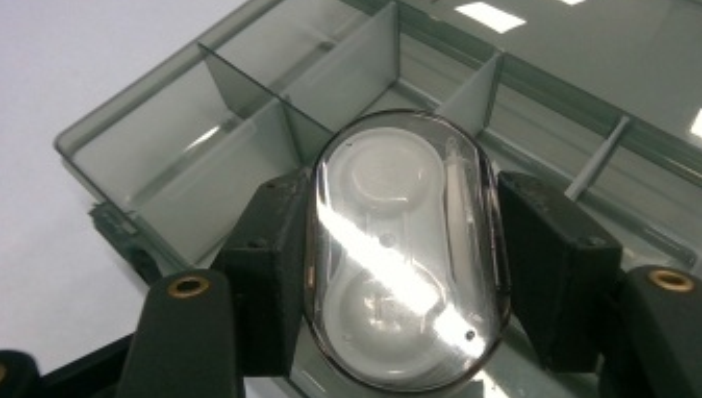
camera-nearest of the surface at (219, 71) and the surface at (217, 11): surface at (219, 71)
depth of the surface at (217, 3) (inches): 10.3
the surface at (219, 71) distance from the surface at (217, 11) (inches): 3.8
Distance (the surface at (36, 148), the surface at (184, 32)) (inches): 3.7
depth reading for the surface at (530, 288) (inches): 3.4
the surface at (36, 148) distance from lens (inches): 8.6
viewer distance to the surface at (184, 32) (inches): 9.9
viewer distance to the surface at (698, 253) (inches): 6.1
